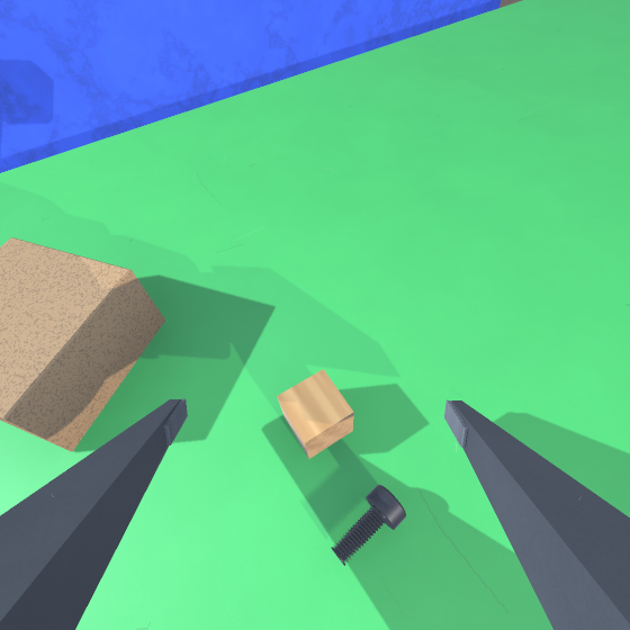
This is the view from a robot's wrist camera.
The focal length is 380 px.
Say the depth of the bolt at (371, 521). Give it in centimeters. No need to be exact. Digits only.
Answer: 14
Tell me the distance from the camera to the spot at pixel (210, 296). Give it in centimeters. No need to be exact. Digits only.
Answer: 23
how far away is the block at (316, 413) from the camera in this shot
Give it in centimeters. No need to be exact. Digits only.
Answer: 16
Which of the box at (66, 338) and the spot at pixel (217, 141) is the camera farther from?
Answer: spot at pixel (217, 141)
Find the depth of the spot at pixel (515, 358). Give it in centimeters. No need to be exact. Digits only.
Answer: 19
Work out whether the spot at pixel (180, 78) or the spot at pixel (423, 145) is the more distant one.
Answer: spot at pixel (180, 78)
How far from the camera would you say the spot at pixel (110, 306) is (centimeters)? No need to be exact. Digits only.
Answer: 18
